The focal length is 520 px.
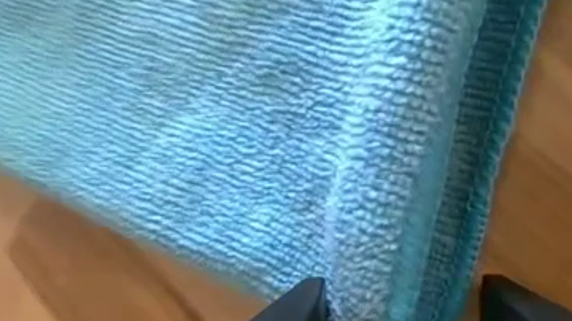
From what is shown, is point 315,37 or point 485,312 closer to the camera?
point 485,312

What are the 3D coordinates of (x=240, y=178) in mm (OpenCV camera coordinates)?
(-11, 5, 135)

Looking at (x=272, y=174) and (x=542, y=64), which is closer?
(x=542, y=64)

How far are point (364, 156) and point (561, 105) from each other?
43mm

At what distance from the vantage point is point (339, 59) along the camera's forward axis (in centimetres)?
12.4

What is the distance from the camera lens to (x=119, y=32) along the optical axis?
0.160 meters

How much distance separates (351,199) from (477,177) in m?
0.028

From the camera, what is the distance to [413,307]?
0.105 meters

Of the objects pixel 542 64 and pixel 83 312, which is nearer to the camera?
pixel 542 64

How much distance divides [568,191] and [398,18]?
51 millimetres

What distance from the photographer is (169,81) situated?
15.0 cm

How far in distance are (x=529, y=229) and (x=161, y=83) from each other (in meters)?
0.104

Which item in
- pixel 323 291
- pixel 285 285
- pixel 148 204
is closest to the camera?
pixel 323 291

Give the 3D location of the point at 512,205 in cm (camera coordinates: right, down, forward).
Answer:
(4.9, 1.0, 10.7)

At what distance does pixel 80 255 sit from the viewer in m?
0.173

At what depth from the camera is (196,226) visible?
0.453 ft

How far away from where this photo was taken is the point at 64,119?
0.166 metres

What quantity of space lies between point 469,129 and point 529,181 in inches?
0.68

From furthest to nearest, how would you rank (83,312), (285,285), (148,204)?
(83,312) > (148,204) > (285,285)

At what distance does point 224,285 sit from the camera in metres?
0.144

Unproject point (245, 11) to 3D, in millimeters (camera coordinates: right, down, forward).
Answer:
(-10, -38, 139)

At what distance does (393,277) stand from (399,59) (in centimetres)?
4.5

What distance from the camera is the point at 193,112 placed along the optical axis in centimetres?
14.5
